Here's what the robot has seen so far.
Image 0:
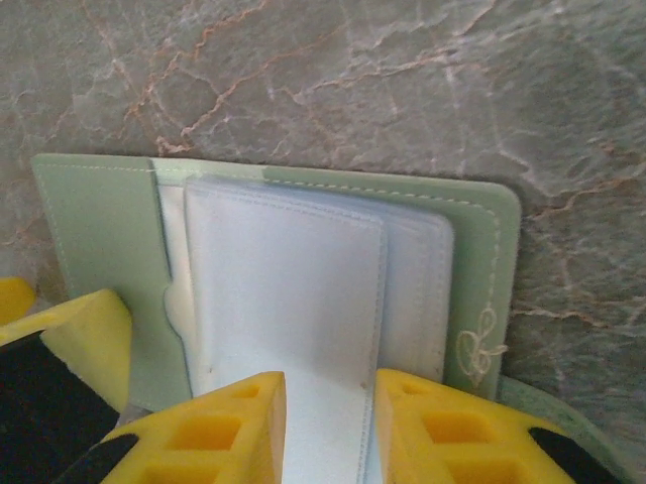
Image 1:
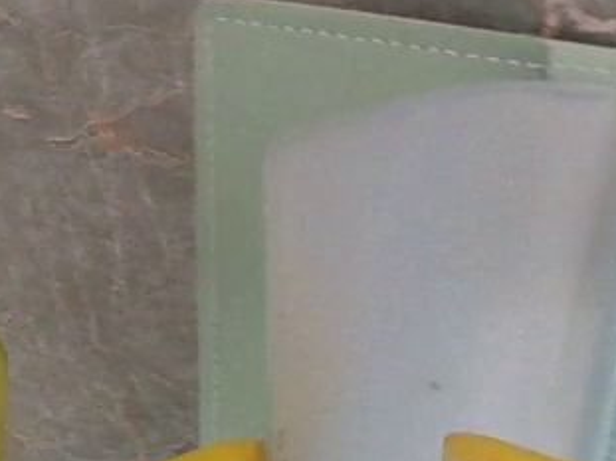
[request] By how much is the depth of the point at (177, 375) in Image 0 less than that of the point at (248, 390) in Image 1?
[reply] 44 millimetres.
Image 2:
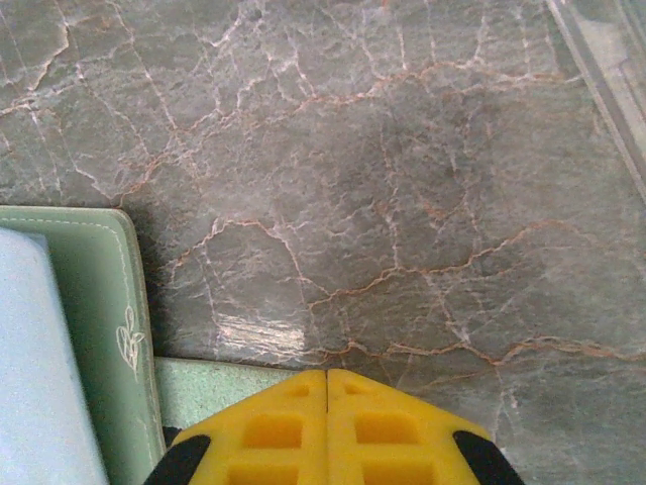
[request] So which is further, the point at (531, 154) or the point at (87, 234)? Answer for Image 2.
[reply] The point at (87, 234).
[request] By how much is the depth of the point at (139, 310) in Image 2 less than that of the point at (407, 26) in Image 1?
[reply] 26 millimetres.
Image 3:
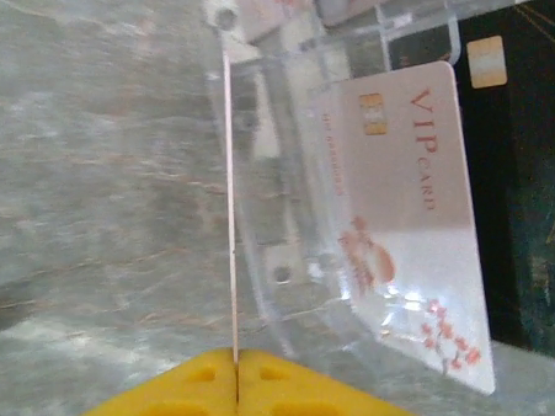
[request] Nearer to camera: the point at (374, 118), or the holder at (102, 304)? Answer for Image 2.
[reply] The point at (374, 118).
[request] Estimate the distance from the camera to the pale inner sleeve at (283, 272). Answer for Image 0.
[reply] 95 millimetres.
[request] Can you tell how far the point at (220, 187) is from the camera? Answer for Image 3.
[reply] 182 millimetres.
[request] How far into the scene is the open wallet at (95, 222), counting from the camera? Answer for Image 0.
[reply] 143 millimetres.
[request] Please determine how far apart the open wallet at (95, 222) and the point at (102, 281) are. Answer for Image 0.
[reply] 25 millimetres.
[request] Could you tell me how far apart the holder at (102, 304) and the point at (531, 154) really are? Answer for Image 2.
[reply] 109 millimetres.
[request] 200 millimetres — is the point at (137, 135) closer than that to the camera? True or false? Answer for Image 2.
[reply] True.
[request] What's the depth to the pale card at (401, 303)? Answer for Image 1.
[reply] 139 millimetres.
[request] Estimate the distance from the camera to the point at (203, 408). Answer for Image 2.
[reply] 108 millimetres.
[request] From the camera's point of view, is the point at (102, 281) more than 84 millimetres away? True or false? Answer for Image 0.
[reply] True.
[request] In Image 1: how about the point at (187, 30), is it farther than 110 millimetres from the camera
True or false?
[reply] True.
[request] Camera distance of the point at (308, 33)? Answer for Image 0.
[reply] 85 millimetres.
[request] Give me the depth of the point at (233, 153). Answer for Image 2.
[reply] 92 millimetres.
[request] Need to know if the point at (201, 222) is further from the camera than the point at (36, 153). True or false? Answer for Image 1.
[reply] False.
